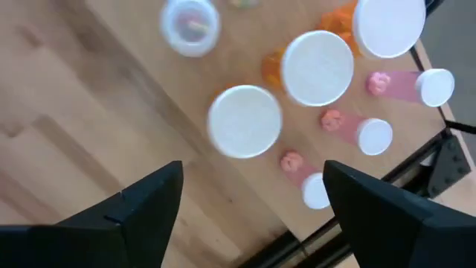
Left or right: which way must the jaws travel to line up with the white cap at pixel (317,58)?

Right

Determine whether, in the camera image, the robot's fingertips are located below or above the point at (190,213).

Above

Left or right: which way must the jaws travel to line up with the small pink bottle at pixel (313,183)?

Right

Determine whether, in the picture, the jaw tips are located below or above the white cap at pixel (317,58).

Below

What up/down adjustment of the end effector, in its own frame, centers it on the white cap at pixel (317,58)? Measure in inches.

1.9 in up

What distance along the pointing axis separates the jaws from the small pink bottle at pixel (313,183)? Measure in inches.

2.4 in

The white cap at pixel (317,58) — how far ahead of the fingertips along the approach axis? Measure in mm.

55 mm

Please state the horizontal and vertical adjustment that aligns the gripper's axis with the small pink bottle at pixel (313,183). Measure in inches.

1.8 in to the right, 1.7 in down

